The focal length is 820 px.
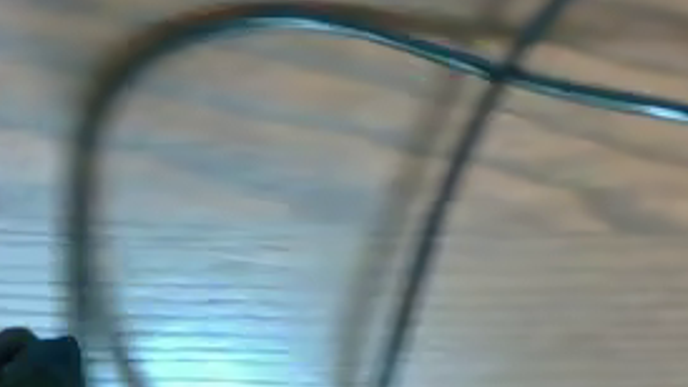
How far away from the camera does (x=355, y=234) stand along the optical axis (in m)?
0.21

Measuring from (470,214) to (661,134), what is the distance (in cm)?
6.2

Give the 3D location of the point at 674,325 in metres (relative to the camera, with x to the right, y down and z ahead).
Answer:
(0.100, 0.040, 0.242)

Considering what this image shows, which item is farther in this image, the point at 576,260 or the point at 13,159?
the point at 576,260

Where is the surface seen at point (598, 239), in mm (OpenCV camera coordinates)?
(73, 13, 230)

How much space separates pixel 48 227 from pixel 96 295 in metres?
0.02

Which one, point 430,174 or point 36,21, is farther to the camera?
point 430,174

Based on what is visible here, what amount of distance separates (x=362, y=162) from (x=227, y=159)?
0.03 m

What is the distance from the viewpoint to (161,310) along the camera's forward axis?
0.681 ft

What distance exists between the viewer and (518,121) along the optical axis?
0.710 feet

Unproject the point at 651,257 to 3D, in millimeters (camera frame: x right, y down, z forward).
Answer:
(91, 19, 235)

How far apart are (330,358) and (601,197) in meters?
0.09

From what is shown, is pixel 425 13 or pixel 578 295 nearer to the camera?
pixel 425 13

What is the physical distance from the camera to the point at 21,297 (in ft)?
0.66

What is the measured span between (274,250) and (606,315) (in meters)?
0.10

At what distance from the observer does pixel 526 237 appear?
0.737 feet

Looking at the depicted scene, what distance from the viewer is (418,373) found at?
0.743ft

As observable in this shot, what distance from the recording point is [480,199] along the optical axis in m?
0.22

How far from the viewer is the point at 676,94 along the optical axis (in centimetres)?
22.5

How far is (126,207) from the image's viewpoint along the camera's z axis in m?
0.20

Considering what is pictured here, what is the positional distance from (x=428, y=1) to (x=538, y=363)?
107 millimetres
